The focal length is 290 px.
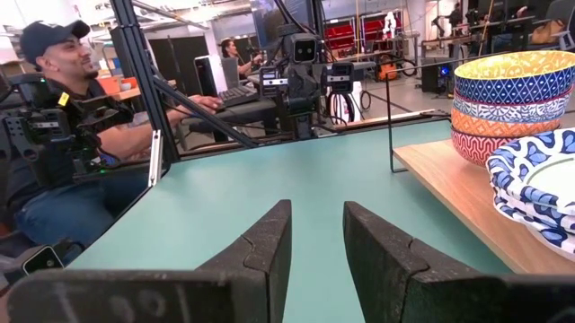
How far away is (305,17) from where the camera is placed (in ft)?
2.55

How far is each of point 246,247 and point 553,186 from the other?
33.9 cm

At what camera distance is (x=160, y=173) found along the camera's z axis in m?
0.70

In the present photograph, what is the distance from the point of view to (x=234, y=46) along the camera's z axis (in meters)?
3.53

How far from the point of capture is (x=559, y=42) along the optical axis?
448.7 centimetres

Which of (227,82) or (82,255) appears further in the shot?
(227,82)

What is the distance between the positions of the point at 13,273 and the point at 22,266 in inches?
0.70

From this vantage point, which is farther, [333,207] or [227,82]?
[227,82]

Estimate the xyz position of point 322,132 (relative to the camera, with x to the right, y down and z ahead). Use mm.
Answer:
(87, -85, 805)

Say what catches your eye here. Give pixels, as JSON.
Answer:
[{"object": "wide blue-and-white bowls", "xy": [539, 187]}]

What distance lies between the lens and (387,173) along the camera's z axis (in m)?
0.54

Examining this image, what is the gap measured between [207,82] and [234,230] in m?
1.76

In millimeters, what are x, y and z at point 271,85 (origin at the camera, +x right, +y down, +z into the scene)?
(-38, -153, 577)

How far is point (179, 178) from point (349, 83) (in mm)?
433

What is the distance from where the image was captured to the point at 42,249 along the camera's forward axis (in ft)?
1.27

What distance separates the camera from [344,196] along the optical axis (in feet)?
1.60

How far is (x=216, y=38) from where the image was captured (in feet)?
12.15

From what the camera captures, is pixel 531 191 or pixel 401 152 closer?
pixel 531 191
